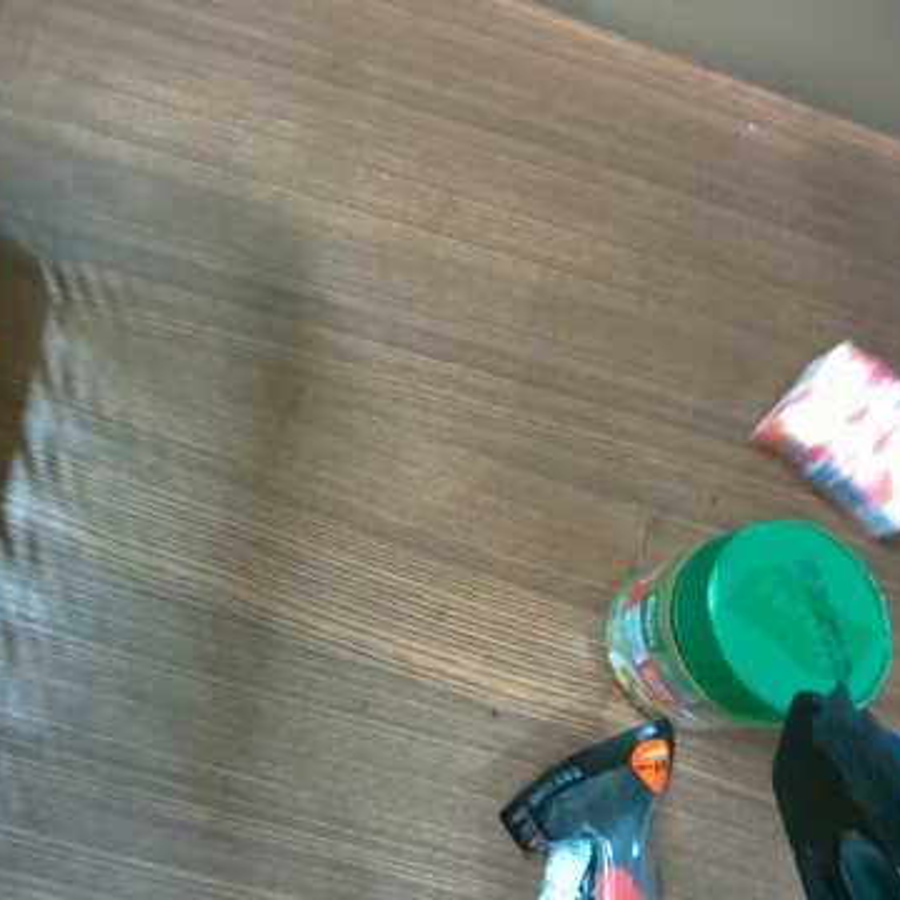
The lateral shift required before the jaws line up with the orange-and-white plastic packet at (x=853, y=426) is 21.6 cm to the right.
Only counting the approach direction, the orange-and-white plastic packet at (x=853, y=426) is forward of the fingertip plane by 26.1 cm.
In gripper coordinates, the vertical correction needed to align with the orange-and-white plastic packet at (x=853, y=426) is 7.7 cm down.
